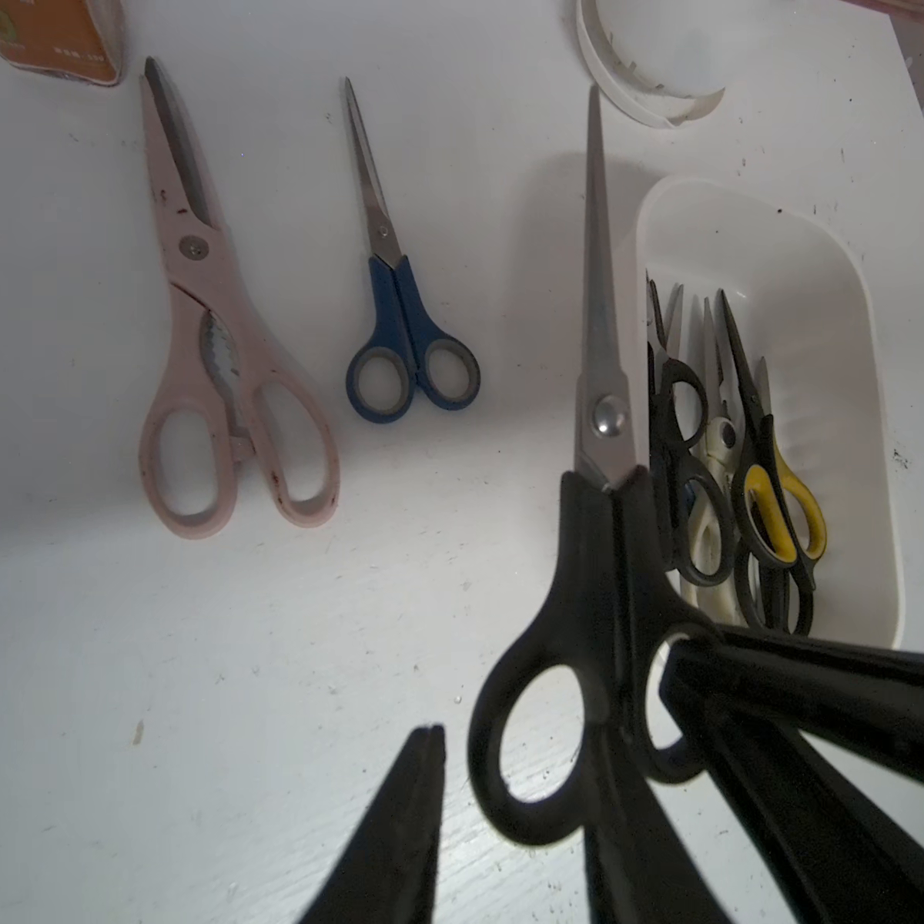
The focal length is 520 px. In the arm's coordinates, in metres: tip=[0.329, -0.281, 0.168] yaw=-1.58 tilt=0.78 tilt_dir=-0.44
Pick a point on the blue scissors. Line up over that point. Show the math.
Blue scissors: pixel (404, 341)
Going straight down, the gripper lands at: (502, 733)
Offset right in the image ~ 0.001 m
Offset up in the image ~ 0.134 m
Image right, in the arm's axes = (cos(yaw), sin(yaw)) = (cos(-1.58), sin(-1.58)) = (-0.009, -1.000)
Image up, in the arm's axes = (-sin(yaw), cos(yaw)) = (1.000, -0.009)
Move = offset right * image right + offset up * image up = 0.001 * (-0.009, -1.000) + 0.134 * (1.000, -0.009) = (0.134, -0.002) m
New position = tip + move = (0.329, -0.281) + (0.134, -0.002) = (0.463, -0.283) m
Distance to move = sqrt(0.134**2 + (-0.002)**2) = 0.134 m
Lined up to begin with (within 0.02 m)? 0.134 >= 0.02, so no
